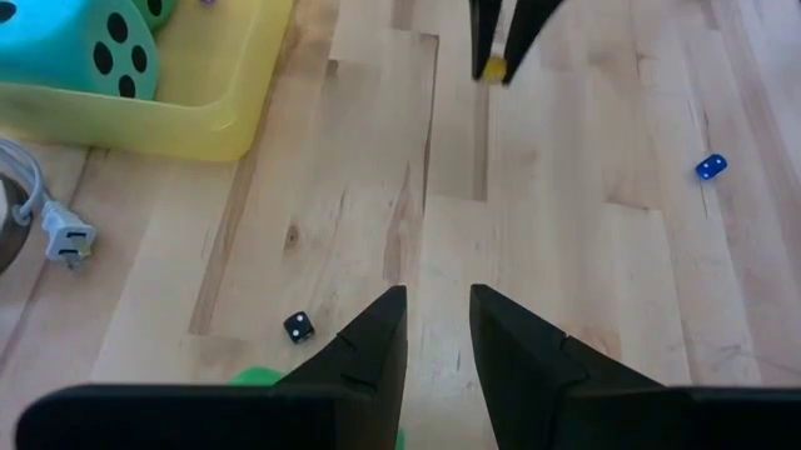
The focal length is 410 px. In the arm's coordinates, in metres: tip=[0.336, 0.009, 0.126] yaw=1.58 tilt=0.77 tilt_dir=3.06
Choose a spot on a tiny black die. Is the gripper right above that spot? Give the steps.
Tiny black die: pixel (299, 328)
Where the gripper would land: (402, 356)
Gap right in the image ≈ -0.058 m
Gap up in the image ≈ 0.014 m
Image right, in the arm's axes = (cos(yaw), sin(yaw)) = (cos(1.58), sin(1.58)) = (-0.009, 1.000)
Image up, in the arm's axes = (-sin(yaw), cos(yaw)) = (-1.000, -0.009)
Move = gap right × image right + gap up × image up = -0.058 × (-0.009, 1.000) + 0.014 × (-1.000, -0.009) = (-0.013, -0.058) m
New position = tip + move = (0.336, 0.009) + (-0.013, -0.058) = (0.323, -0.049) m
Distance to move = √((-0.013)² + (-0.058)²) = 0.059 m
Lined up (within 0.02 m)? 0.059 ≥ 0.02, so no
